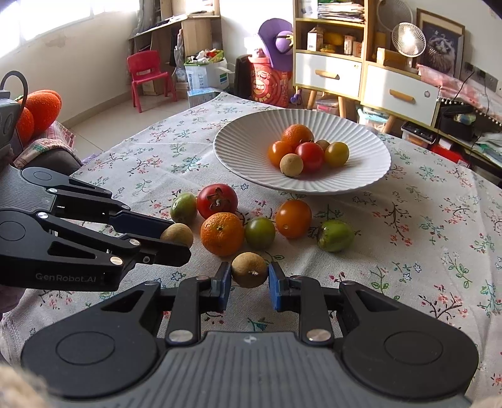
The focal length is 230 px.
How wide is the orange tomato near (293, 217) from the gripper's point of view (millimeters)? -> 25mm.
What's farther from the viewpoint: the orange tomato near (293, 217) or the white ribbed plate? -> The white ribbed plate.
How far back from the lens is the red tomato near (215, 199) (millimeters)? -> 158mm.
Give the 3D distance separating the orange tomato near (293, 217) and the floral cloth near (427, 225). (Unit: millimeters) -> 122mm.
